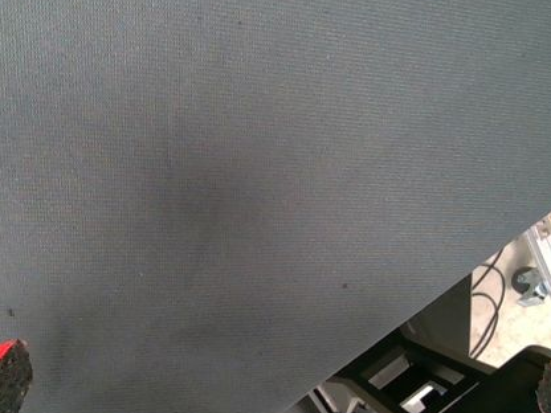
The point at column 138, row 220 — depth? 5.8 inches
Where along the depth axis is the point at column 151, row 113, counting from the camera? 5.7 inches
What's the straight distance from the point at column 0, row 244 over to the point at column 103, row 294? 1.2 inches
distance the point at column 243, row 122 and the point at column 290, row 175 0.9 inches
What's the camera depth reading for the point at column 243, row 122? 6.1 inches
Check whether the distance from the camera to the point at column 0, row 244 is below 8 inches. yes
